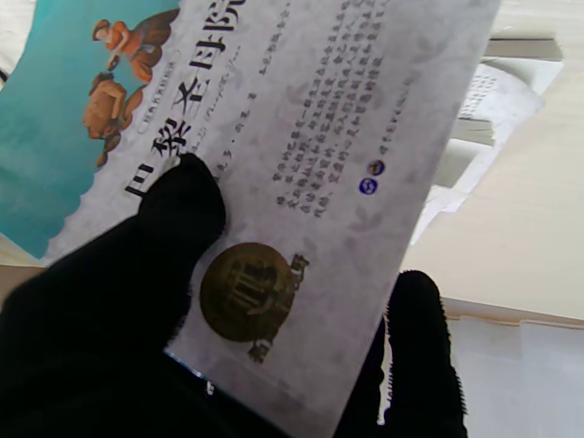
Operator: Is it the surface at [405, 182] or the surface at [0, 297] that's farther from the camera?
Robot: The surface at [0, 297] is the more distant one.
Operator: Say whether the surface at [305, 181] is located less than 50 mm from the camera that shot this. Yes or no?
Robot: No.
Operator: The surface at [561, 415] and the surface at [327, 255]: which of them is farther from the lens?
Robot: Looks like the surface at [561, 415].
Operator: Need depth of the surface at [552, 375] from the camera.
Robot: It's 497 mm away.
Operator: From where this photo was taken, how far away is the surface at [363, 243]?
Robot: Somewhere near 83 mm.
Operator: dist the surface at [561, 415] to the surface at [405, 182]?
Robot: Approximately 572 mm.
